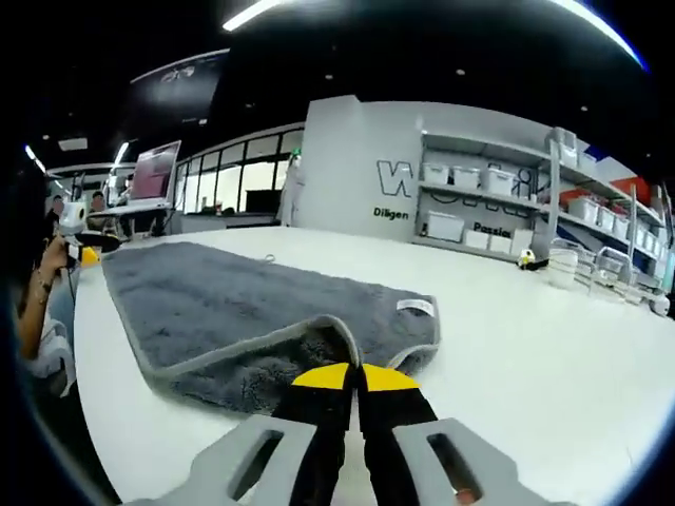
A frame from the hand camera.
| depth of the lettered wall located at x=406, y=179 | 2.61 metres |
| depth separation pixel x=374, y=154 to pixel x=215, y=196 | 1.91 metres |
| measured depth of the towel located at x=232, y=300 | 0.24 metres |
